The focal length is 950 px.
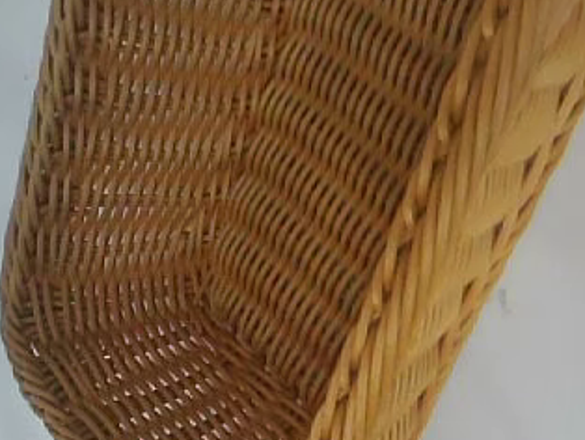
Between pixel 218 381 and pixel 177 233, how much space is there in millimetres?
60

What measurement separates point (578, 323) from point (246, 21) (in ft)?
0.54

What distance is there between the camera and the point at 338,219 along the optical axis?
13.49 inches

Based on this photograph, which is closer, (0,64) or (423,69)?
(423,69)

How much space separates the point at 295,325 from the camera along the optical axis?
36.0cm

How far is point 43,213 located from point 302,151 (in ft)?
0.31

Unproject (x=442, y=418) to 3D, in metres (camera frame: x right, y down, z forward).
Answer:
(0.050, 0.067, 0.317)

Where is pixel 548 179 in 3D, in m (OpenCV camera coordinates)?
(0.076, -0.012, 0.281)

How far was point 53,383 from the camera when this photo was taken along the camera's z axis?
0.35 m

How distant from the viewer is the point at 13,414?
0.57 metres

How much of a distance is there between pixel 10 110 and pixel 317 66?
257 mm

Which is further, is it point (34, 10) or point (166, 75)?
point (34, 10)

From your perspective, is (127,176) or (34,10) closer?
(127,176)

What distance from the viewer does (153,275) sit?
0.38 meters

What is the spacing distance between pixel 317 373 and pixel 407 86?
0.365 feet

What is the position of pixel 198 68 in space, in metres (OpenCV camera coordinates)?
(-0.034, -0.055, 0.353)

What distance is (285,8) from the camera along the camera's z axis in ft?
1.16

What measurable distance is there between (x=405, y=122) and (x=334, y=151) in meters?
0.03

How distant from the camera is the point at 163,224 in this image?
374 millimetres

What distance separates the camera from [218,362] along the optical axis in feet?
1.23

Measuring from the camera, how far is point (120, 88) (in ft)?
1.11
